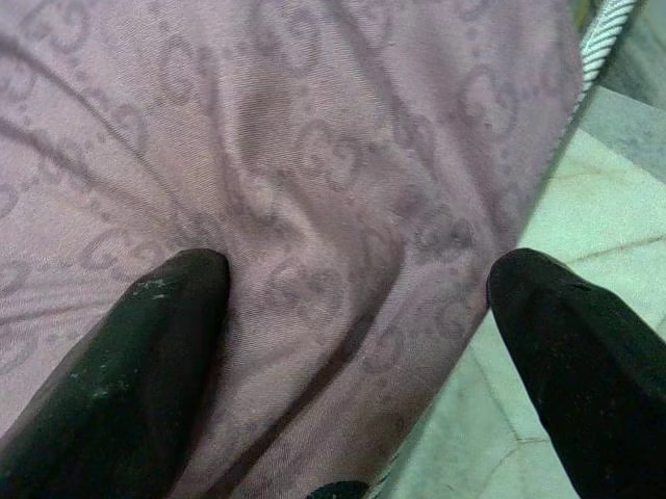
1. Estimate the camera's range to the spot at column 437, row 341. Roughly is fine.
10cm
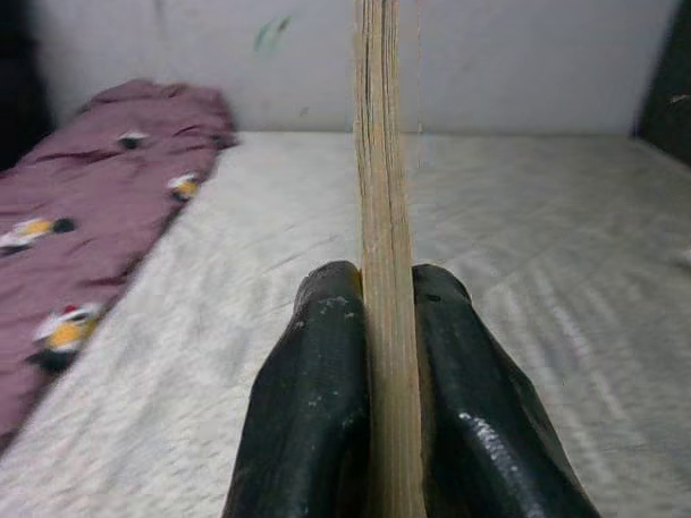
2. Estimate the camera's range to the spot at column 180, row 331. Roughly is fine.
67cm
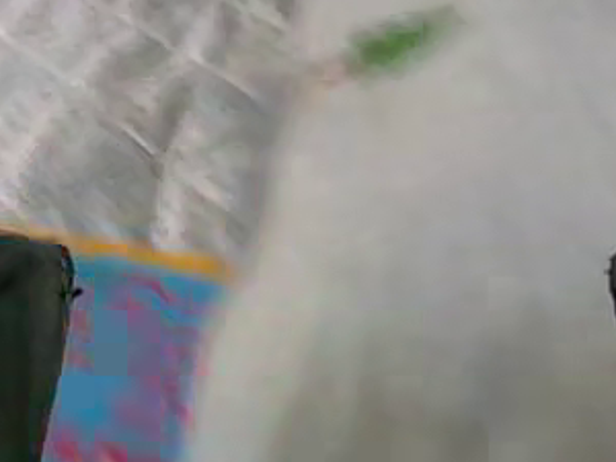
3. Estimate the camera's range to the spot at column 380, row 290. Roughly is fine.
21cm
